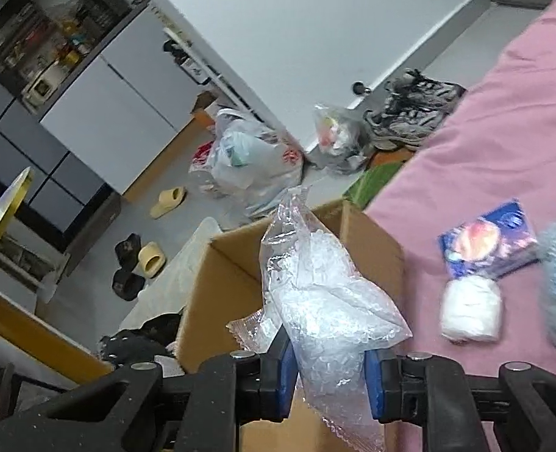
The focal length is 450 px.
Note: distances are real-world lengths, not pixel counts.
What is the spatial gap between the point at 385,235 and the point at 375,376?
24.2 centimetres

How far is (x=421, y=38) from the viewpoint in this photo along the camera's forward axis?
135.9cm

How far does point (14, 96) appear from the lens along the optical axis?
2378 millimetres

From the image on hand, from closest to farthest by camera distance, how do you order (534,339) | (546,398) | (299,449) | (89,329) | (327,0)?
(546,398) < (534,339) < (299,449) < (327,0) < (89,329)

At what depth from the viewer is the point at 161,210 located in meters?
2.018

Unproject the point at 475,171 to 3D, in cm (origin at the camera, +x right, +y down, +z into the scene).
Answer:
(17.1, -4.8, 36.9)

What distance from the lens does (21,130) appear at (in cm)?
248.0

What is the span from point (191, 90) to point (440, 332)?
223.8 cm

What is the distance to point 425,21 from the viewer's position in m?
1.337

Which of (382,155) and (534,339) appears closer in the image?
(534,339)

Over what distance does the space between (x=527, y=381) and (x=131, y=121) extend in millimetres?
2412

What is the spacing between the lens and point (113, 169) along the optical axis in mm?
2343

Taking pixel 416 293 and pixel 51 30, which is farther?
pixel 51 30

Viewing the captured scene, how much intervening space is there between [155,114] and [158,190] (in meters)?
0.401

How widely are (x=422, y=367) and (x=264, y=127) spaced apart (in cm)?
136.4

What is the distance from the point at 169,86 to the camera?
2.262 meters

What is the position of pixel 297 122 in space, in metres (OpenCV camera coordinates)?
(0.056, -0.310, 1.351)

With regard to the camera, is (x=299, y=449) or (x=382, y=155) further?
(x=382, y=155)

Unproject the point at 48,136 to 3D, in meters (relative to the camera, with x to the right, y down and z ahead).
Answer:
(-1.452, -0.546, 2.565)

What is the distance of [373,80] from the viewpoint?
4.499 ft

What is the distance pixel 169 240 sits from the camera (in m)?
1.833

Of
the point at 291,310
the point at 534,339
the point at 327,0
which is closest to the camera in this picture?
the point at 291,310

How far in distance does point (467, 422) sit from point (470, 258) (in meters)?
0.261
